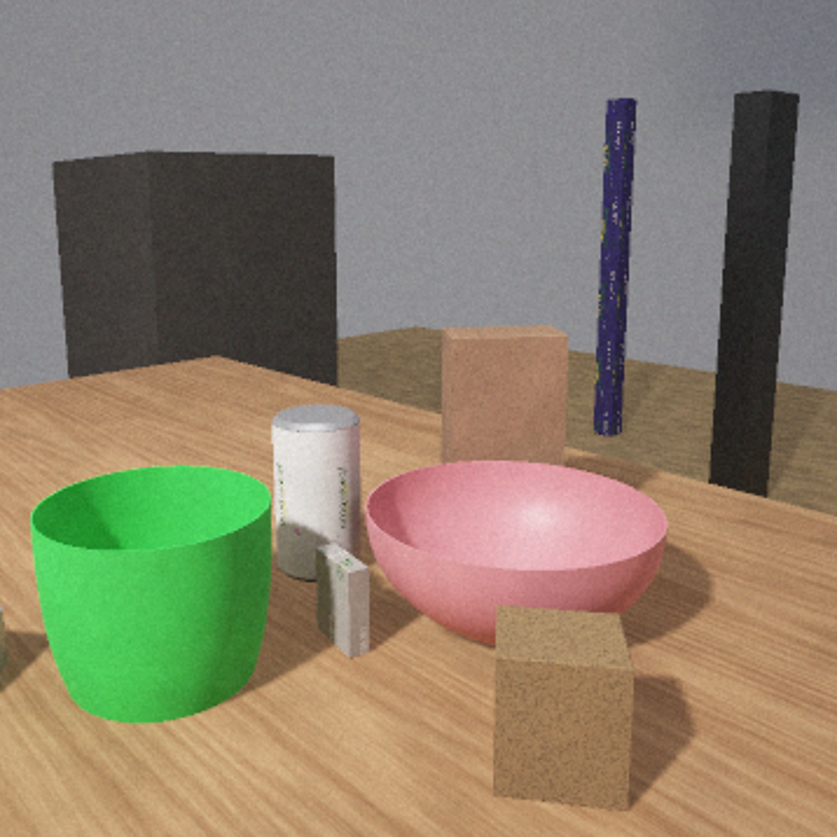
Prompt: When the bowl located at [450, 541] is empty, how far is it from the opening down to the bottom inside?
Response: approx. 73 mm

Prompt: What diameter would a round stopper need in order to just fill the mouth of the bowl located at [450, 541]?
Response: approx. 194 mm

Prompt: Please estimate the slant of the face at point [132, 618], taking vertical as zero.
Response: approx. 3°

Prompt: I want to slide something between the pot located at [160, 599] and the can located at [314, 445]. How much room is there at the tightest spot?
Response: approx. 65 mm

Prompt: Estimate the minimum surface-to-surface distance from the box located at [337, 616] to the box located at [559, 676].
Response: approx. 102 mm

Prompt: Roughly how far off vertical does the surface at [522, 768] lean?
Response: approx. 0°

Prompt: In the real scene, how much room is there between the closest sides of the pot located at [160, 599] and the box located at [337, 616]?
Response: approx. 35 mm

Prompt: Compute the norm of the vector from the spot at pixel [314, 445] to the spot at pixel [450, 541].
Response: approx. 135 mm

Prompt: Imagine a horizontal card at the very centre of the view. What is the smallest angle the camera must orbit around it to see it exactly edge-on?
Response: approx. 15°

